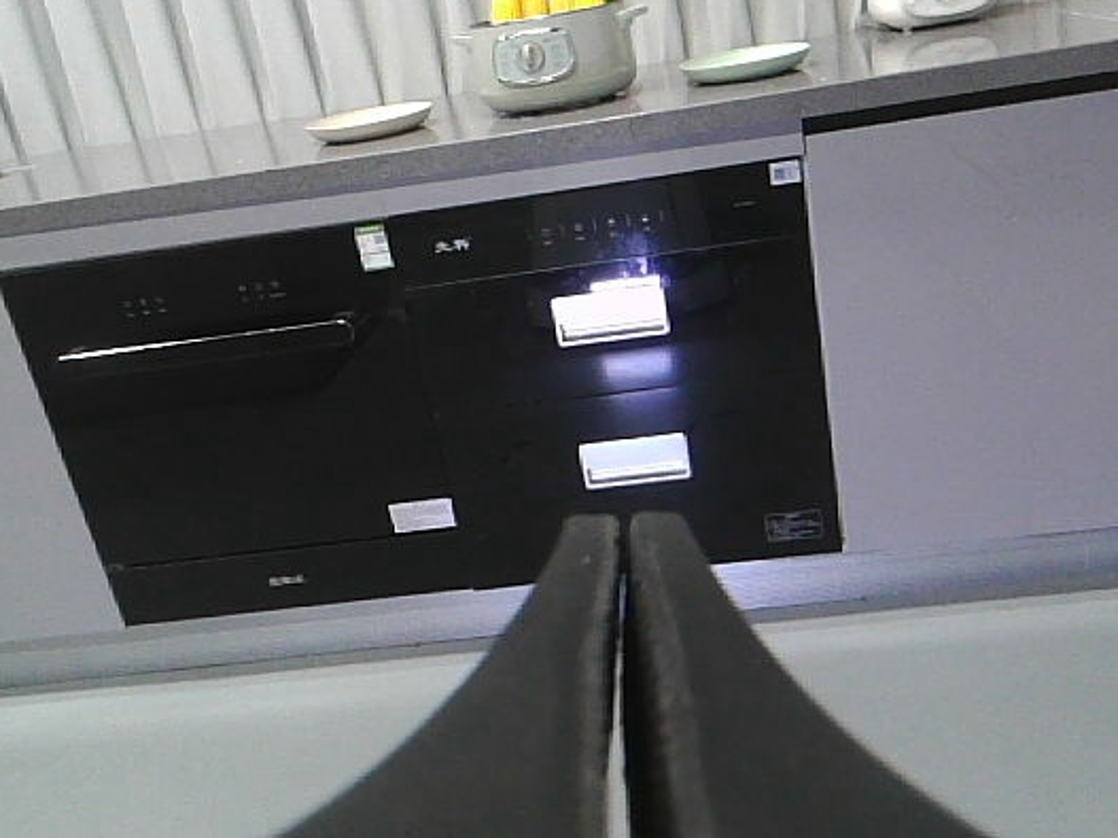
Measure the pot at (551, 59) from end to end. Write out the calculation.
Actual size ≈ 23.4 cm
Edge pixels: (473, 72), (630, 46)
Size in the image = √((630 - 473)² + (72 - 46)²) = 159 px
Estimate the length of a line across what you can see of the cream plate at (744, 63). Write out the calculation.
Actual size ≈ 17.4 cm
Edge pixels: (684, 71), (804, 56)
Size in the image = √((804 - 684)² + (71 - 56)²) = 121 px
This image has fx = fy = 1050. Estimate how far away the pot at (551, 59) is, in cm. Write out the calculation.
Distance = focal length · actual size / size in the image = 1050 · 23.4 / 159 = 154.5 cm
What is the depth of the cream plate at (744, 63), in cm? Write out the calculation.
Distance = focal length · actual size / size in the image = 1050 · 17.4 / 121 = 151.0 cm
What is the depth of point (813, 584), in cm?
165.6
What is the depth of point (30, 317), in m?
1.556
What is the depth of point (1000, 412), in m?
1.525
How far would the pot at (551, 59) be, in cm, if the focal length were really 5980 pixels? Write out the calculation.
Distance = focal length · actual size / size in the image = 5980 · 23.4 / 159 = 880.1 cm
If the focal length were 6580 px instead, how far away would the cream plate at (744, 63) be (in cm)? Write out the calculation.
Distance = focal length · actual size / size in the image = 6580 · 17.4 / 121 = 946.2 cm
